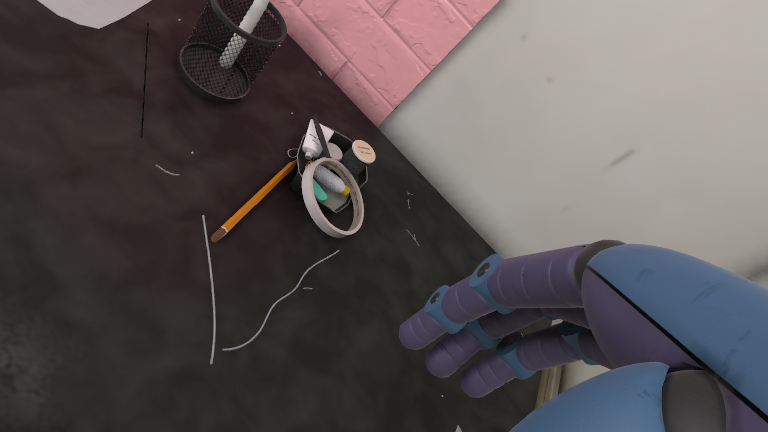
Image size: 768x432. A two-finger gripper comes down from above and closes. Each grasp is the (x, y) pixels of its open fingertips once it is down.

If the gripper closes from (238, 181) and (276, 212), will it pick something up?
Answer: Yes

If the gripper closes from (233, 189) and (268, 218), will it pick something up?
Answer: Yes

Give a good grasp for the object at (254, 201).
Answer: [[246, 187], [268, 207]]

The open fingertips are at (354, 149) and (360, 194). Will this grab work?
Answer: Yes

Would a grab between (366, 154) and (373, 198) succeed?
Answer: No

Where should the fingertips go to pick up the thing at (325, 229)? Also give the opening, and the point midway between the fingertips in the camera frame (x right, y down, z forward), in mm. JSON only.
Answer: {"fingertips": [[304, 127], [317, 187]], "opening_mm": 89, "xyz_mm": [-86, -70, 596]}

